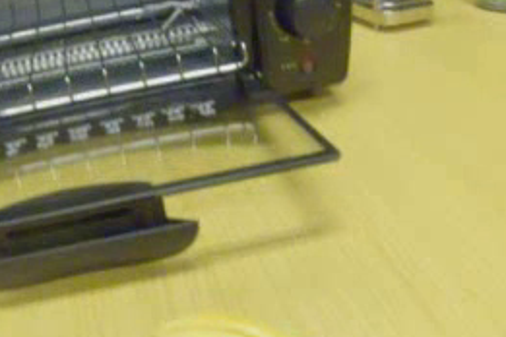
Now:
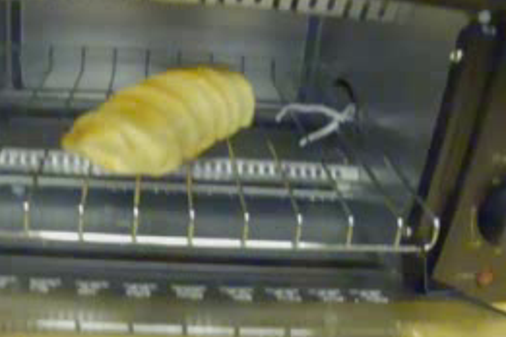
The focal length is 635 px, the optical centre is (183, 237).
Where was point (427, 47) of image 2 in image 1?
out of view
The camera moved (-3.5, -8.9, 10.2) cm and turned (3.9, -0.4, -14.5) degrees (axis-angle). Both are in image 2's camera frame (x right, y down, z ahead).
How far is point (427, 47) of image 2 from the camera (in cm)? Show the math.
Match in image 1: out of view, so can't triangulate
Depth by eye ≈ 24.3 cm
